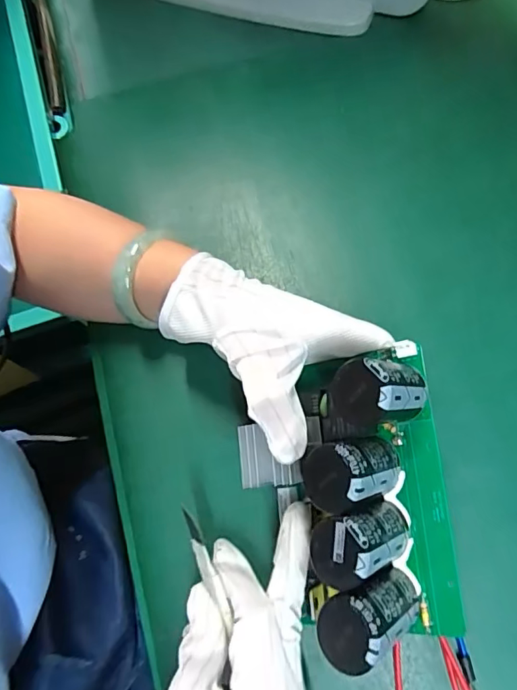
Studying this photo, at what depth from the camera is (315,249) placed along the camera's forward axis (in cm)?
39.4

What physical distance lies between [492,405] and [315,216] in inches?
8.33

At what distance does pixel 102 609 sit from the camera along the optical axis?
1.353ft

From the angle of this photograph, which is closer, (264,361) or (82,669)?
(264,361)

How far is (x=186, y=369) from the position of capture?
14.44 inches

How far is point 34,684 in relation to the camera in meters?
0.371

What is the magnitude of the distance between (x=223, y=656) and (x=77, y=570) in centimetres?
20.8

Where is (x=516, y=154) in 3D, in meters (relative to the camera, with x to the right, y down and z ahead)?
(0.231, -0.168, 0.365)

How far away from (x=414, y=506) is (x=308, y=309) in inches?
5.17

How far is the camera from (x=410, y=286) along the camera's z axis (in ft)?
1.183

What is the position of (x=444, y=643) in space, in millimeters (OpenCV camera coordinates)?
(121, 181, 287)

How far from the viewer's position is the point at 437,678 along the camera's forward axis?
0.285 m

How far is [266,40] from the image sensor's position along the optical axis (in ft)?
1.501

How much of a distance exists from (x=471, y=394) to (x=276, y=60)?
361 millimetres

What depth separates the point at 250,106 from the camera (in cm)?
42.8

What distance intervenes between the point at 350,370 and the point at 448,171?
237 mm

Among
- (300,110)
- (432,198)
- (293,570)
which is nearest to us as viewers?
(293,570)

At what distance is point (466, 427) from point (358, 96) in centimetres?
30.3

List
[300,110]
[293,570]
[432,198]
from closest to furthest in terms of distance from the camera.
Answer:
[293,570]
[432,198]
[300,110]

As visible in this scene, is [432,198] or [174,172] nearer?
[432,198]

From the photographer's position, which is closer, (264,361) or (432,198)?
(264,361)

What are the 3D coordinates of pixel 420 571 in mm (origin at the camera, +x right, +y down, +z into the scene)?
(97, 126, 263)

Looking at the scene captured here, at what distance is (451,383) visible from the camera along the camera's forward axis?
13.05 inches
